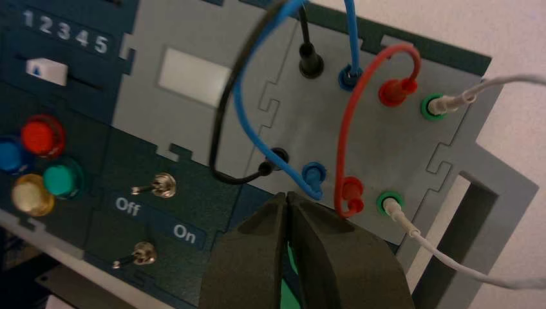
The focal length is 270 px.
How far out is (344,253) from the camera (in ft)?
0.24

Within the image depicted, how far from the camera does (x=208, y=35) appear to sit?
0.522 feet

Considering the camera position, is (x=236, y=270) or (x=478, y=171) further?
(x=478, y=171)

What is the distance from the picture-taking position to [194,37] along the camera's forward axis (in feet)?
0.53

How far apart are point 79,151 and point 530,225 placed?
1.130 ft

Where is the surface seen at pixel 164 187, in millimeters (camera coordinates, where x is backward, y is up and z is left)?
(-173, -20, 68)

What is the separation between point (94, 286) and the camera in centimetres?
46.1

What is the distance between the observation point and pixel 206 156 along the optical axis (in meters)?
0.17

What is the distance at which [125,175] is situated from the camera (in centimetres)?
18.4

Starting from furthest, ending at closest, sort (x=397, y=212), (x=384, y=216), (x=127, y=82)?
(x=127, y=82) > (x=384, y=216) > (x=397, y=212)

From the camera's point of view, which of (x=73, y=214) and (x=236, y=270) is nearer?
(x=236, y=270)

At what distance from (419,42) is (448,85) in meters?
0.03

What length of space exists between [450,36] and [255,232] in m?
0.18

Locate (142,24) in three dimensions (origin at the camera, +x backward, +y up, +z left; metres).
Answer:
(-0.166, 0.081, 0.079)

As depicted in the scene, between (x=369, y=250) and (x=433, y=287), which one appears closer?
(x=369, y=250)

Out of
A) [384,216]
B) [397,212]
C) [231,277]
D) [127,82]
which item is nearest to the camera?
[231,277]

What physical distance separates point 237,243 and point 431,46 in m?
0.13

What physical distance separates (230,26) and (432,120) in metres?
0.12

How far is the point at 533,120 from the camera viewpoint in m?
0.20

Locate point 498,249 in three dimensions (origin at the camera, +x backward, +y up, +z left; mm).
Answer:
(-142, -49, -119)

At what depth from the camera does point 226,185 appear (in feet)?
0.56

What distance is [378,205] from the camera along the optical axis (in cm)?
15.0
